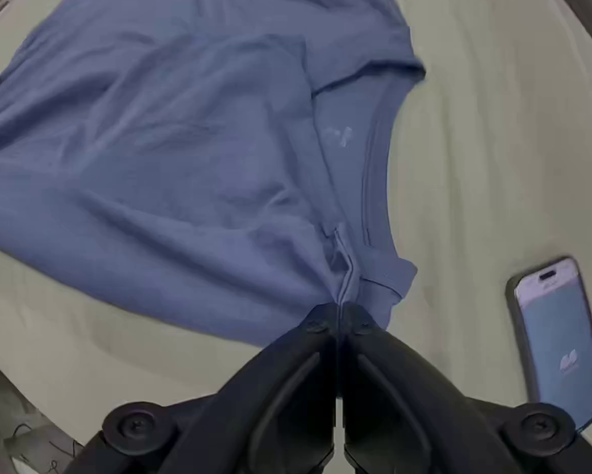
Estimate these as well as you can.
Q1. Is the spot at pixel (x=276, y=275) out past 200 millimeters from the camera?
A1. No

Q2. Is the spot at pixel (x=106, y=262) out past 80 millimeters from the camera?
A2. Yes

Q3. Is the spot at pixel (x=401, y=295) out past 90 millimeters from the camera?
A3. Yes

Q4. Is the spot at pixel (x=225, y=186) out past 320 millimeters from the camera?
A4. No

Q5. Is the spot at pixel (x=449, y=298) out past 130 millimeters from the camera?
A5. Yes

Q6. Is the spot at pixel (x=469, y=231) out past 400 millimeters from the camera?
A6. No

